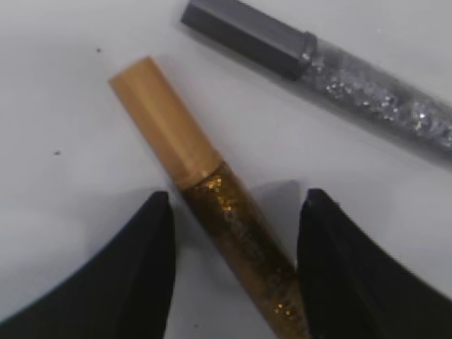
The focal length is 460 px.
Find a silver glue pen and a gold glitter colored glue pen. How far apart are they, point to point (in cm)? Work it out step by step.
Silver glue pen: at (376, 102), depth ≈ 11.8 cm
Gold glitter colored glue pen: at (208, 191), depth ≈ 10.9 cm
Offset in the image plane ≈ 4.8 cm
Depth offset = 11.8 − 10.9 = 0.9 cm
Distance = √(offset in the image plane² + depth offset²) = √(4.8² + 0.9²) = 4.9 cm
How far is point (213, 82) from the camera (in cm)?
12.3
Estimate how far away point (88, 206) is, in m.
0.122
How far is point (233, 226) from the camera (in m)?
0.110
